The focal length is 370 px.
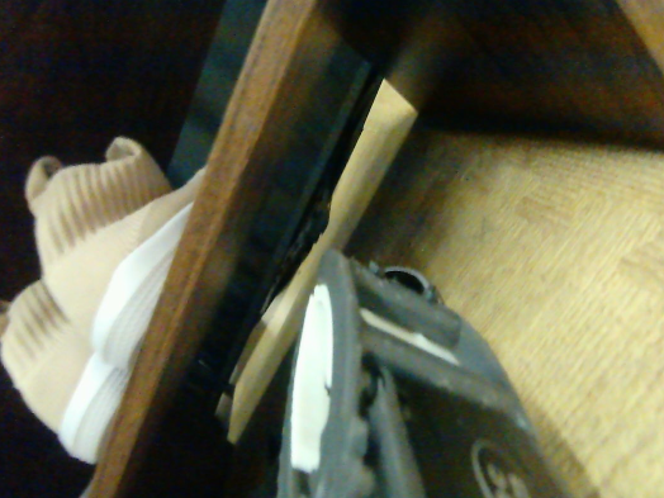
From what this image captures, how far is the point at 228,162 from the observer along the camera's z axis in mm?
90

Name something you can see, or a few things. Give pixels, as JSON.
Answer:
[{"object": "tan shoes", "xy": [80, 269]}]

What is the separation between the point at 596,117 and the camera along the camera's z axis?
127mm

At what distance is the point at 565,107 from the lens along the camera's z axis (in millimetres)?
134

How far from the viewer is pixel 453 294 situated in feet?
0.576
